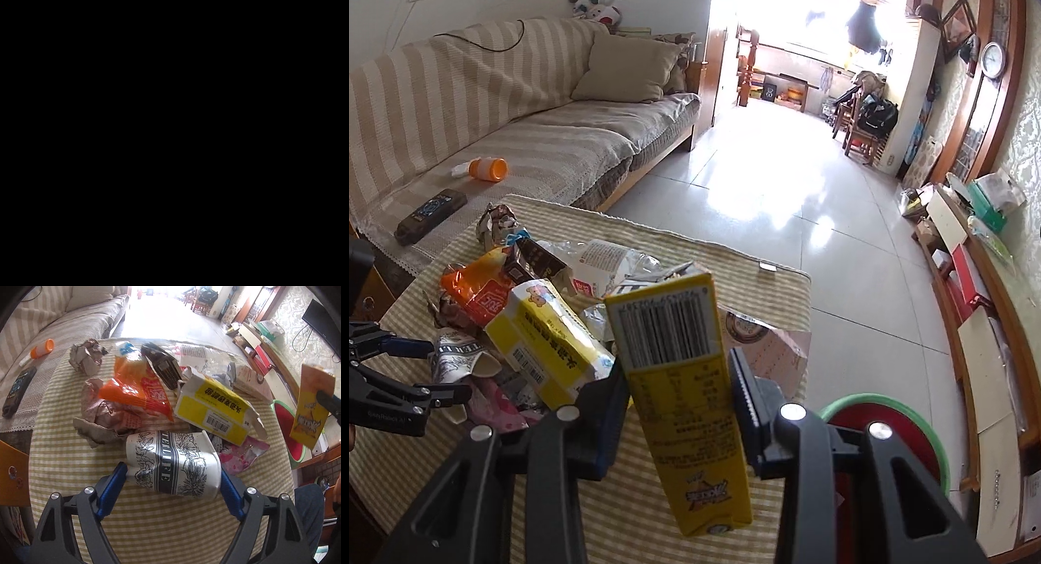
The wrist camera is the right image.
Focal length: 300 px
Does the dark remote at pixel <431, 216> fall at a range of less than 200 mm from the camera?
A. No
B. Yes
A.
Does the spot at <694, 161> fall at a range of less than 3000 mm from the camera?
A. Yes
B. No
A.
Does the spot at <704, 413> fall at a range of less than 200 mm from the camera?
A. No
B. Yes
B.
Does the orange-capped bottle at pixel <487, 170> fall at a range of less than 300 mm from the camera?
A. No
B. Yes
A.
Does the tall yellow box at pixel <682, 394> fall at a range of less than 62 mm from the camera?
A. Yes
B. No
B.
Does the spot at <803, 106> fall at a range of less than 2000 mm from the camera?
A. Yes
B. No
B.
Which would the camera see as farther away: the spot at <814, 457> or the striped sofa at pixel <512, 134>?
A. the spot at <814, 457>
B. the striped sofa at pixel <512, 134>
B.
Could you tell me how far apart the tall yellow box at pixel <682, 394> and the spot at <703, 173> really are?
A. 1652 mm
B. 2482 mm
C. 3730 mm
D. 5605 mm
A.
